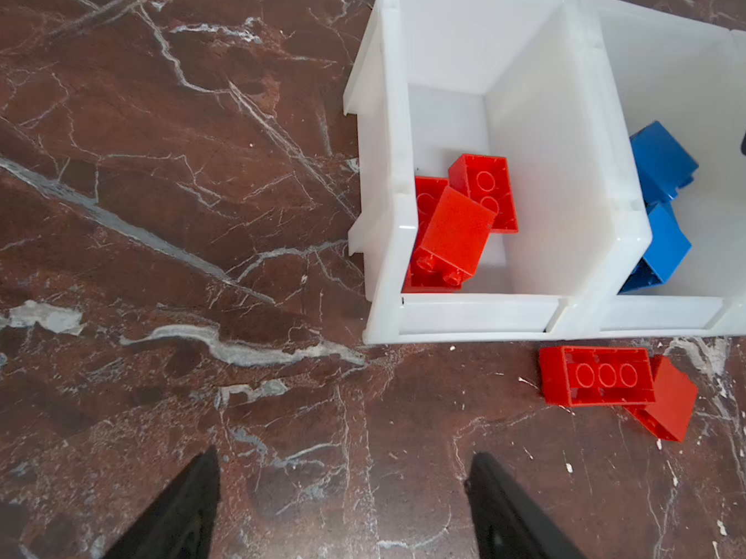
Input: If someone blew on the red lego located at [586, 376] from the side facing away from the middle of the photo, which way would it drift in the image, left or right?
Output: left
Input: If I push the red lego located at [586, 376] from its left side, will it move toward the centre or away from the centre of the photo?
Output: away from the centre
